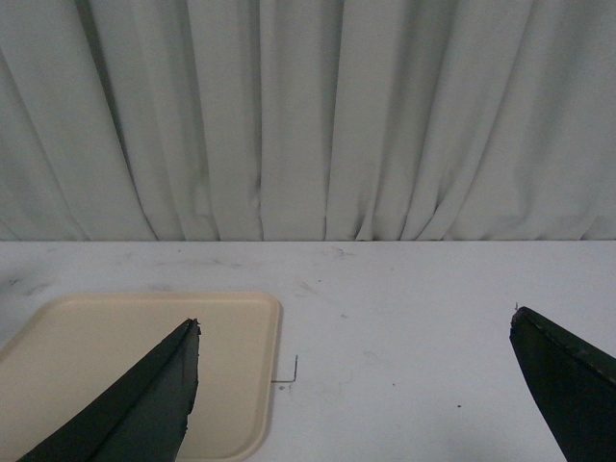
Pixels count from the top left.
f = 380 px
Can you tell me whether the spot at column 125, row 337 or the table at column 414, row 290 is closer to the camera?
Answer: The spot at column 125, row 337
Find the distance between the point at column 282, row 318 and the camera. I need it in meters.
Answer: 0.480 metres
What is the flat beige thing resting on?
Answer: It's resting on the white, marble-look surface.
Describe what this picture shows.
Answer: A flat tan board with rounded corners lies on a white marble-look tabletop in front of a grey curtain, with two black gripper fingers at the lower edges.
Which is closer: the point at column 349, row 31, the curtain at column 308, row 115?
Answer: The point at column 349, row 31
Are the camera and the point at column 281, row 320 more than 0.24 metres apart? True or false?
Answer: True
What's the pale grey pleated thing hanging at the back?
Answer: A curtain
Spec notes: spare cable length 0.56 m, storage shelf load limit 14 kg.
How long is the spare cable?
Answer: 0.56 m
